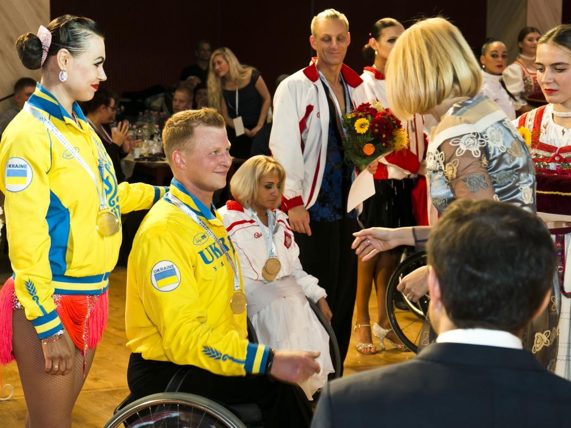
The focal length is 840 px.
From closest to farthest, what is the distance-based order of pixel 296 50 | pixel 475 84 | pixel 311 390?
pixel 475 84 → pixel 311 390 → pixel 296 50

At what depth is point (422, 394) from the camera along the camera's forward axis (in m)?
1.14

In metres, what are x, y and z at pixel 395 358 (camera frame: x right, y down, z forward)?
(0.60, 0.79, 4.57)

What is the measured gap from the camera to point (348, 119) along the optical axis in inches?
153

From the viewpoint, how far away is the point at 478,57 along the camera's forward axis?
866 centimetres

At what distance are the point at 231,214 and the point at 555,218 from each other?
4.56ft

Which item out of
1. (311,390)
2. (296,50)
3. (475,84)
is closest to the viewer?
(475,84)

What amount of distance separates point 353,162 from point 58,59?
6.28ft

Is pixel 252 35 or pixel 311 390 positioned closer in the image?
pixel 311 390

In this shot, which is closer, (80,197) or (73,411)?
(80,197)

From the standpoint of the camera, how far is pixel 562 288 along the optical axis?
2.91m

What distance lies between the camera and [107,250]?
2.38 meters

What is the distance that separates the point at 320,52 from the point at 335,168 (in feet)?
1.89

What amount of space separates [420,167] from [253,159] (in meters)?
1.53

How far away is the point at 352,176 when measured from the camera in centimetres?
403

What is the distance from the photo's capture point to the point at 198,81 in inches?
354

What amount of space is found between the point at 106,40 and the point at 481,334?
11.1m

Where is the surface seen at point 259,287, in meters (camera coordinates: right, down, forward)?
(-0.11, 0.31, 3.56)

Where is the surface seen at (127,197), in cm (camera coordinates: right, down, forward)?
(-52, -6, 273)

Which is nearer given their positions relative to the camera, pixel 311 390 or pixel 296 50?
pixel 311 390

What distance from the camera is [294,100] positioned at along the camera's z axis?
3933 mm

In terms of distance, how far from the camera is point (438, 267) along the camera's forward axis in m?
1.21

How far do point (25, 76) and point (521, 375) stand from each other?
6.68 metres
